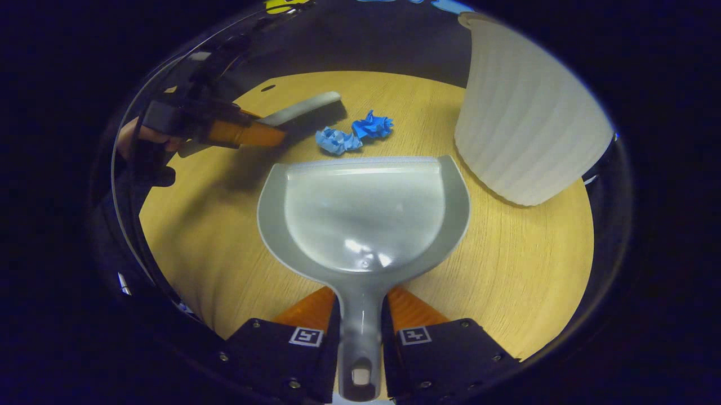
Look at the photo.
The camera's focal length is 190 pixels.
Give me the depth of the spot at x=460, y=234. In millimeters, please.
125 millimeters
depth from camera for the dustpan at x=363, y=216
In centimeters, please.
16.8 centimeters
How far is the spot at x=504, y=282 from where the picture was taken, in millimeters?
125 millimeters
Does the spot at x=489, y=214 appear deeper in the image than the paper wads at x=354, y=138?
no
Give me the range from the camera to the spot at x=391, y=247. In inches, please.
6.0 inches
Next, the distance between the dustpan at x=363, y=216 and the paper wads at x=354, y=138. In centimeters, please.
11.0 centimeters
